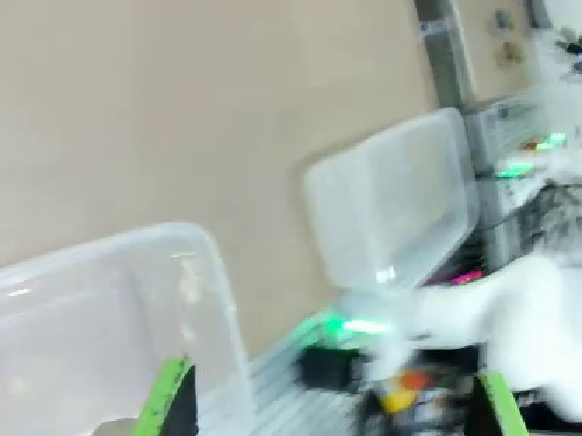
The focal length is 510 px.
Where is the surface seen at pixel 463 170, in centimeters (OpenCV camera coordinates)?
(30.4, -8.7, 86.4)

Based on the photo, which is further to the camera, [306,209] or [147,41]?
[306,209]

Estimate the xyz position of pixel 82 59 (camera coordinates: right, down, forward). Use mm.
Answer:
(-194, -149, 433)

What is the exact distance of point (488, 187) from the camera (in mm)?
1876

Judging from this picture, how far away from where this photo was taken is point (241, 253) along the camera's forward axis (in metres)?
0.578

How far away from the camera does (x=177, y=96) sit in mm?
518

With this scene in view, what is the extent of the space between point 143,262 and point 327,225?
27.1cm

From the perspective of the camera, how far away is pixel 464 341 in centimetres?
83.1

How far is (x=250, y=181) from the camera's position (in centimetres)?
59.5

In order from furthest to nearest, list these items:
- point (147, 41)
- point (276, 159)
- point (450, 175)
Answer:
point (450, 175) > point (276, 159) > point (147, 41)

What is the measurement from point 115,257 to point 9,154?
0.449ft

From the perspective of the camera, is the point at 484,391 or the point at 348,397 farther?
the point at 348,397

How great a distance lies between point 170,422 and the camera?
0.374 feet

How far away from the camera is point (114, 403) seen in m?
0.434

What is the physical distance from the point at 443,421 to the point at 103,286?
36.03 inches

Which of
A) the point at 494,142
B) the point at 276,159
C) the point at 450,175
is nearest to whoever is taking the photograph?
the point at 276,159

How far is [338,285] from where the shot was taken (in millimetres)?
705

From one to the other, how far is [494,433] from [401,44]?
920mm

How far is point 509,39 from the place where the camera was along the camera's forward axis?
2277mm

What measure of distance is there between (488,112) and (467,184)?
1157mm

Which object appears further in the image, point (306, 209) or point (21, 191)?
point (306, 209)

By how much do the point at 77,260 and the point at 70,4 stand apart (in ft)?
0.785

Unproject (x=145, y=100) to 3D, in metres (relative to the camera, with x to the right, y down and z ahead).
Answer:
(-0.146, -0.119, 0.487)
